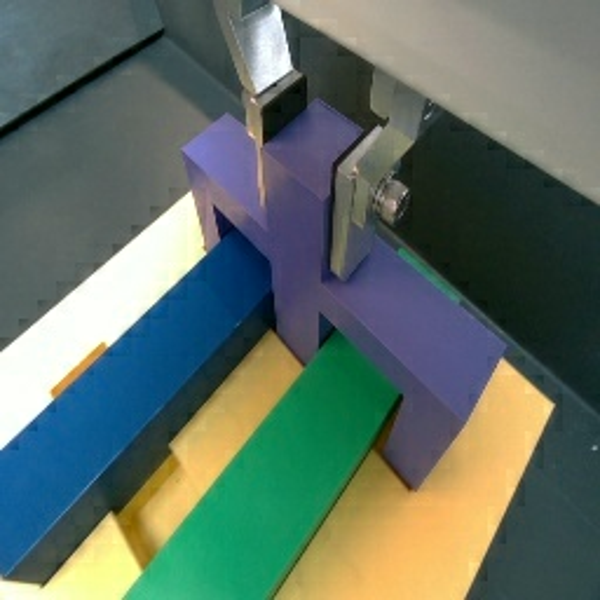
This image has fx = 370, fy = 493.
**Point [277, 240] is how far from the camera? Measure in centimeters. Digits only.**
14.9

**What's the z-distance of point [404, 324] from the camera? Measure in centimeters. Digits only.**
13.1

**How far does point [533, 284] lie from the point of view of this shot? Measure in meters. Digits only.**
0.241

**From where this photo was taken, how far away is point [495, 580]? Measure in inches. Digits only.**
8.0

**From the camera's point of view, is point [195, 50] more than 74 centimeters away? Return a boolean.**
False

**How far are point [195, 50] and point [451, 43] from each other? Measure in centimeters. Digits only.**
39.6

